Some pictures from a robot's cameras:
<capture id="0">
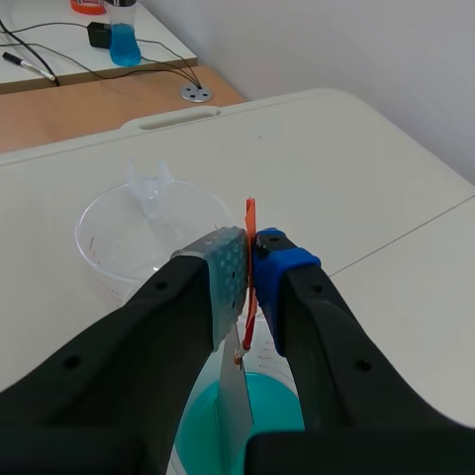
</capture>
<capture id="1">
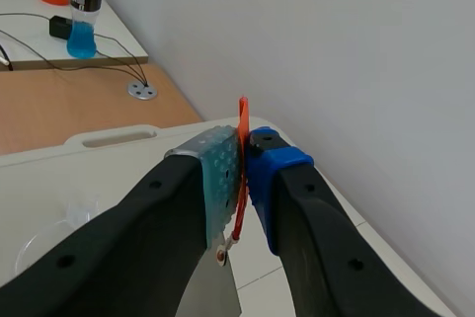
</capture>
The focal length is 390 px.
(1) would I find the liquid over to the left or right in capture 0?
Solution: Left
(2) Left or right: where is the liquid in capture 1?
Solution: Left
